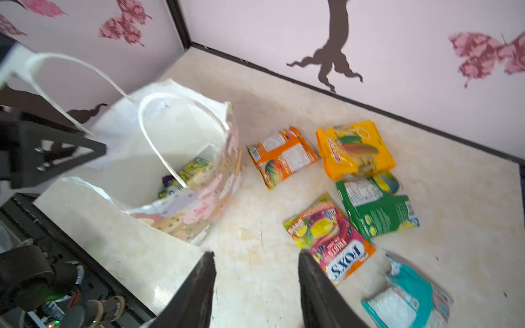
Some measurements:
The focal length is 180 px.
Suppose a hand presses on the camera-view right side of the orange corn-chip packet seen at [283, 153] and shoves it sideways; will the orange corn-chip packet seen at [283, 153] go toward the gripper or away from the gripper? Toward the gripper
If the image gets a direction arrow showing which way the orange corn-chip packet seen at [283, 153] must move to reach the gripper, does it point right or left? Left
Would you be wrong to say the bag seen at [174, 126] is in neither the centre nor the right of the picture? No
